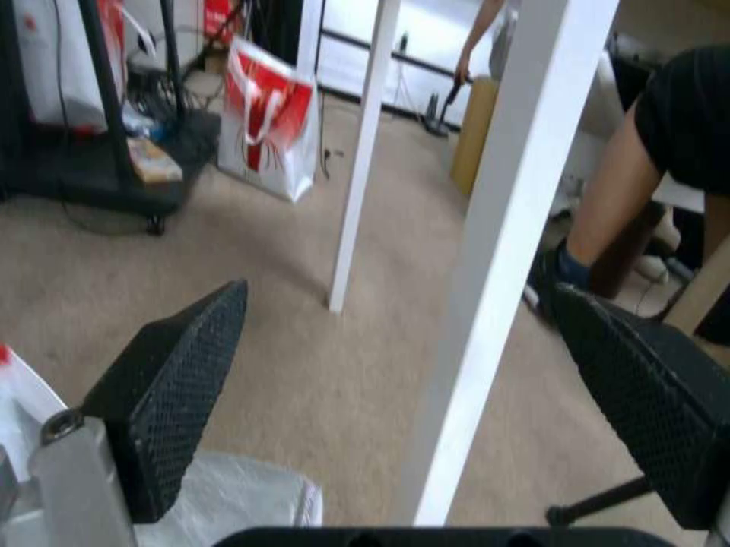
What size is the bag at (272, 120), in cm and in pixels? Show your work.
Actual span ≈ 30.5 cm
Opposite edges: (223, 115), (318, 125)
Span in pixels = √((318 - 223)² + (125 - 115)²) = 96 px
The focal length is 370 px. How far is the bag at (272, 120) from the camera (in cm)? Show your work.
Distance = focal length · actual span / span in pixels = 370 · 30.5 / 96 = 117.6 cm
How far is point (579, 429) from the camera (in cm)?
74.7
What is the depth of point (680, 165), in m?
0.816
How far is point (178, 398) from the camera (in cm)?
7.8
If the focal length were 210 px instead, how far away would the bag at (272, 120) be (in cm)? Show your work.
Distance = focal length · actual span / span in pixels = 210 · 30.5 / 96 = 66.7 cm
